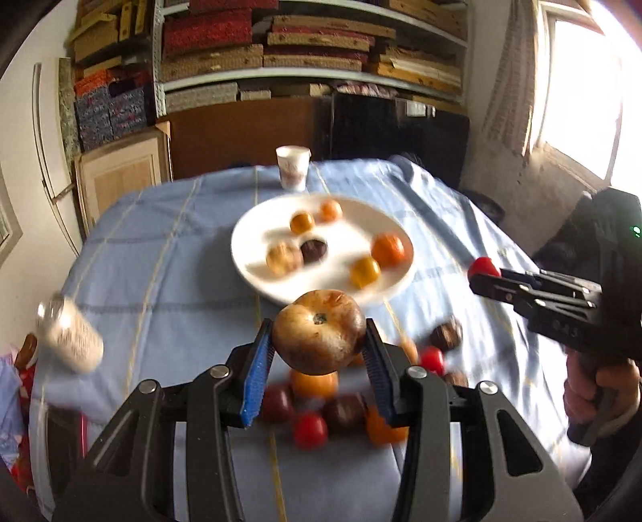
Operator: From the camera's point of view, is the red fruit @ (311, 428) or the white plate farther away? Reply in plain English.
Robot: Looking at the white plate and the red fruit @ (311, 428), the one further back is the white plate.
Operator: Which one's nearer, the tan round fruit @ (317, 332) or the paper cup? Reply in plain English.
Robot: Between the tan round fruit @ (317, 332) and the paper cup, the one closer to the camera is the tan round fruit.
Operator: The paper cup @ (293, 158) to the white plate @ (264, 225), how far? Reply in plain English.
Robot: The white plate @ (264, 225) lies at a distance from the paper cup @ (293, 158) of about 18.4 centimetres.
